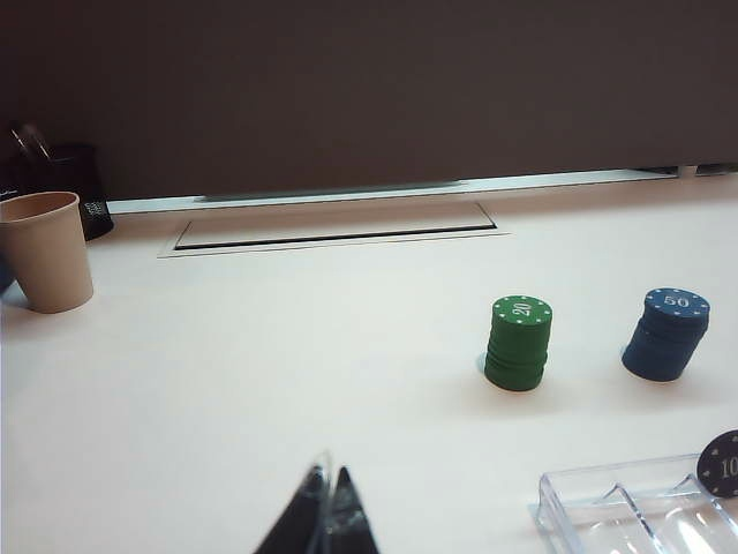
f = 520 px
Query: What left-right shift would put the TCP in line with the box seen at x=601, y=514?
A. 0.12m right
B. 0.12m left
Result: A.
Query: Give the along-axis distance from the fingertip plane to the paper cup.
A. 0.54m
B. 0.20m
C. 0.33m
D. 0.12m
Result: C.
Query: If I wanted my jaws lined up with the paper cup, how far would I slide sideways?
A. 0.27m right
B. 0.27m left
Result: B.
Query: Would a 0.057m advance of the TCP along its approach vector fall short of the box?
A. Yes
B. No
Result: A.
